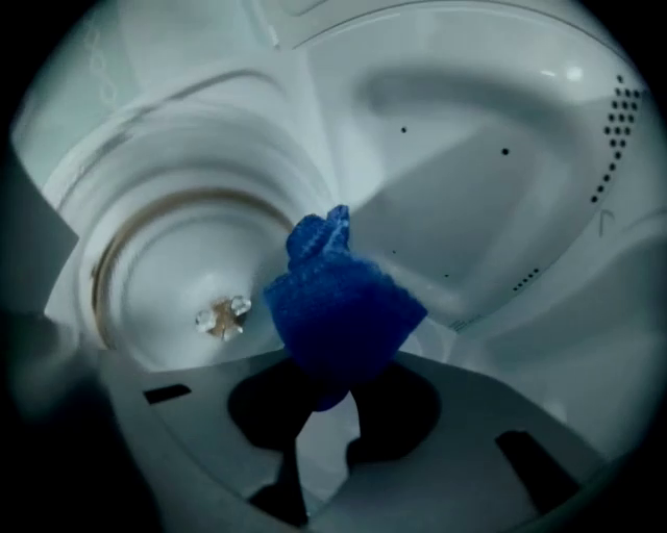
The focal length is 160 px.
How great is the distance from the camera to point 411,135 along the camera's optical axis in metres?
0.083

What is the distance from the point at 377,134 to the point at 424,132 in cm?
3.3

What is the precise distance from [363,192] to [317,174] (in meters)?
0.049

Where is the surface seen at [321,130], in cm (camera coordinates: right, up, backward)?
(-1.1, 10.3, -9.8)

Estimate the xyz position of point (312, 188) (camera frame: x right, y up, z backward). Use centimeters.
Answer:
(-2.0, 6.6, -12.5)

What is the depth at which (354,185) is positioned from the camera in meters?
0.139

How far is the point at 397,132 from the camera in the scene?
0.085 m

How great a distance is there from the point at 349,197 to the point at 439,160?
0.085m

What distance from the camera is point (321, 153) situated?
110mm

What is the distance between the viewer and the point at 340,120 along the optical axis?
0.091m

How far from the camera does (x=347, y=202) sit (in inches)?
6.00

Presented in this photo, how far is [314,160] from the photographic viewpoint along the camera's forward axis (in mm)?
110

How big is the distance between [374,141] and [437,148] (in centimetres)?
4.6

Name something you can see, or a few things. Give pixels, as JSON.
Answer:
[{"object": "glass turntable plate", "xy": [166, 260]}]

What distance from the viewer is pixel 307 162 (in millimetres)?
109
